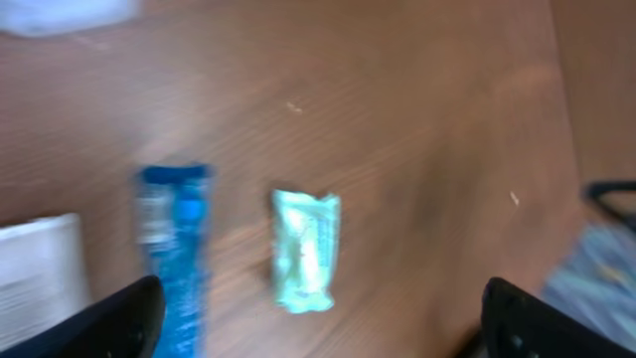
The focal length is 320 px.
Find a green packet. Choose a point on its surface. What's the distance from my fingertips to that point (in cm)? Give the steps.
Where the fingertips would meet: pixel (315, 294), depth ≈ 9.5 cm
Green packet: pixel (305, 214), depth ≈ 36.4 cm
Ahead = object depth − fingertip depth = 36.4 − 9.5 = 26.9 cm
Right of the fingertips ≈ -1.4 cm
Down from the fingertips ≈ 0.5 cm
Total distance = √(ahead² + right² + down²) = √(26.9² + (-1.4)² + 0.5²) = 26.9 cm
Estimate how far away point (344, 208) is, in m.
0.402
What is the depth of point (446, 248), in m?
0.503
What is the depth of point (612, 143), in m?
0.666
